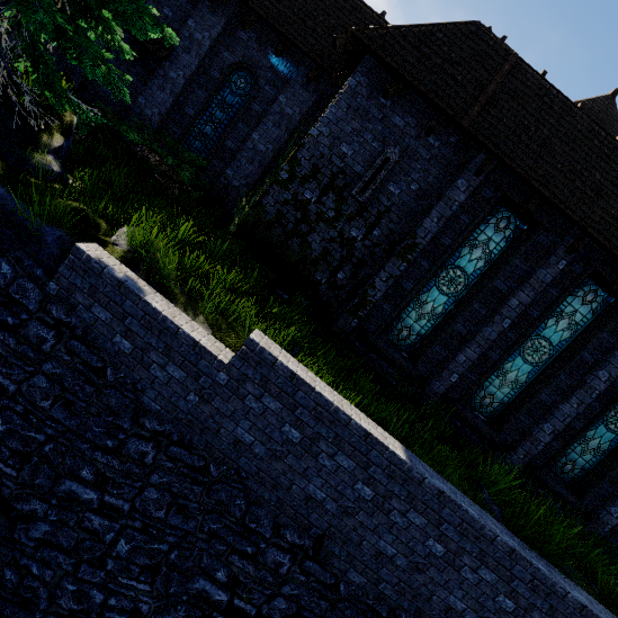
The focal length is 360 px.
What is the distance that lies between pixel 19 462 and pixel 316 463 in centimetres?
480

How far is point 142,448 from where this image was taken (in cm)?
591

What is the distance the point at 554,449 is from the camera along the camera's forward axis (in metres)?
10.2

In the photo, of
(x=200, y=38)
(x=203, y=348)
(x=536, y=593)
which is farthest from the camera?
(x=200, y=38)

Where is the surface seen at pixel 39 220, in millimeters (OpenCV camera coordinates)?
(-4454, -1481, 5841)

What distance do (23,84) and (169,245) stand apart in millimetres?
3433

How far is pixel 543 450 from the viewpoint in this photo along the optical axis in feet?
33.5

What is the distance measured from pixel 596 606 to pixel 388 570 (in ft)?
11.7

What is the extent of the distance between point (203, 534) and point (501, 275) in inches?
344

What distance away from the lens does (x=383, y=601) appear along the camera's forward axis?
6.31m

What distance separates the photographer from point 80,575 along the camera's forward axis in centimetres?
592

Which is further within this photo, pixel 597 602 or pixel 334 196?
pixel 334 196

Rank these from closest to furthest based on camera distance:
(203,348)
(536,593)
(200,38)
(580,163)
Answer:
(203,348), (536,593), (580,163), (200,38)

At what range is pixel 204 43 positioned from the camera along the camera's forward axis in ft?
37.9

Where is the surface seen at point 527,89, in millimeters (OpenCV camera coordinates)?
(5926, -5976, 9632)

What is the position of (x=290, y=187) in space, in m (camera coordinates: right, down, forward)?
(-0.49, -3.28, 9.55)

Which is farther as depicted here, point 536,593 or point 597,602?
point 597,602

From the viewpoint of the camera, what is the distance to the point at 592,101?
18.3 metres

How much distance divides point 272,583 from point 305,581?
1.78ft

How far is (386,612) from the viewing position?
6288 millimetres

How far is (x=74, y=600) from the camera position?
5.92 m

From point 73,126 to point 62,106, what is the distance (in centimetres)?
138

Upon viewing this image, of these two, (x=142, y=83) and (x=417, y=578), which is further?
(x=142, y=83)
